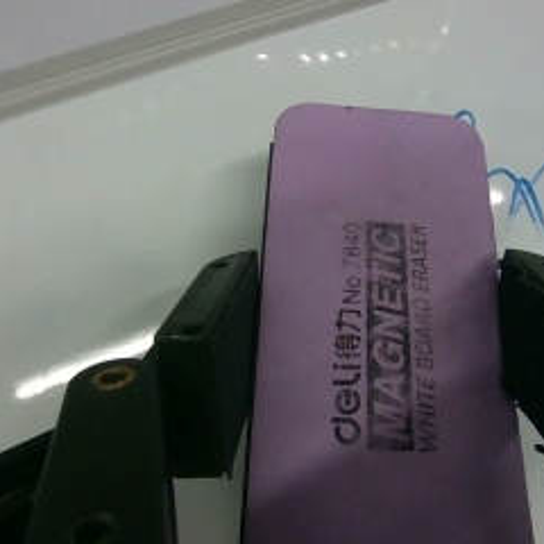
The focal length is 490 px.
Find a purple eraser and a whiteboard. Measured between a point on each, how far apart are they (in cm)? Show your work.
Purple eraser: pixel (388, 461), depth ≈ 7.8 cm
Whiteboard: pixel (41, 225), depth ≈ 13.3 cm
Offset across the image ≈ 9.8 cm
Depth offset = 13.3 - 7.8 = 5.5 cm
Distance = √(offset across the image² + depth offset²) = √(9.8² + 5.5²) = 11.2 cm
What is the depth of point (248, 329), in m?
0.084
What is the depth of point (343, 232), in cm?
9.4
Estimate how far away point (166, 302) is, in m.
0.127
